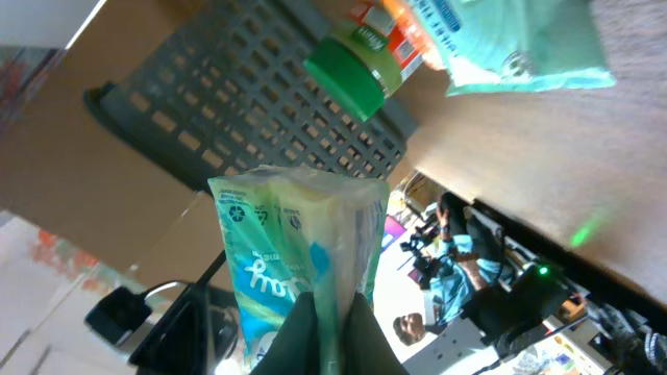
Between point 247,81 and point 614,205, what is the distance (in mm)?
399

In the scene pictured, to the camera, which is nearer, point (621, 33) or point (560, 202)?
point (621, 33)

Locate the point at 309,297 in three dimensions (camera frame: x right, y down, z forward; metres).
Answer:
(-0.005, 0.028, 0.086)

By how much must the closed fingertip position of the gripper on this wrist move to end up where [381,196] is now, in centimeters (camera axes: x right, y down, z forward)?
(1.6, -3.2, 1.1)

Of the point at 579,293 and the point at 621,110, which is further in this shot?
the point at 579,293

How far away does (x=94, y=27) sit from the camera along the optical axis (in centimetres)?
72.6

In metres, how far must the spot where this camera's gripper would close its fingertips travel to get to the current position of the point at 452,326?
0.46

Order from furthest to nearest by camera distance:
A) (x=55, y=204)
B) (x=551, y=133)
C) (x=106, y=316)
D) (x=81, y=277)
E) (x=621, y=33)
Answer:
(x=81, y=277)
(x=55, y=204)
(x=106, y=316)
(x=551, y=133)
(x=621, y=33)

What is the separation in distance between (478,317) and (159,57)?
0.54 m

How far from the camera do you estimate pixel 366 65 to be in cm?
22.7

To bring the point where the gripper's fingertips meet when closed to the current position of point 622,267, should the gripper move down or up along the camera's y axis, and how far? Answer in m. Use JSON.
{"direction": "down", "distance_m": 0.049}

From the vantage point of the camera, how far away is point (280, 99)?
453 millimetres

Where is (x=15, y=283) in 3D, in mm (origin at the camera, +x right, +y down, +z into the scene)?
(-2925, 906, 3110)

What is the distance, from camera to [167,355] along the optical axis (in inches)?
10.93

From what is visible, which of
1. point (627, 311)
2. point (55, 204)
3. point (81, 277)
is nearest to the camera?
point (627, 311)

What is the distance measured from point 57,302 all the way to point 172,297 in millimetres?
3915

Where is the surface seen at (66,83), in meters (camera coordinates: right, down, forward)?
(-0.589, -0.228, 0.745)

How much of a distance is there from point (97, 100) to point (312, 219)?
17.33 inches

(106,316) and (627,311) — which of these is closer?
(106,316)

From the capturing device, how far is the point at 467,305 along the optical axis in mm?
495

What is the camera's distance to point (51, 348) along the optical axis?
3.28m

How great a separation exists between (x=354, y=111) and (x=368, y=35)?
5.6cm

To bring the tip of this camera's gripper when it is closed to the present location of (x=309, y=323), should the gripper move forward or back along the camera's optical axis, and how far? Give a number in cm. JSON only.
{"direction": "back", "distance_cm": 2.0}

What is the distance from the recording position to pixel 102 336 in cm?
31.5

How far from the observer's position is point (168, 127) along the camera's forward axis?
42.1 centimetres

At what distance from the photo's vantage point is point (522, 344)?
0.48 m

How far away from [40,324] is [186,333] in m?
4.14
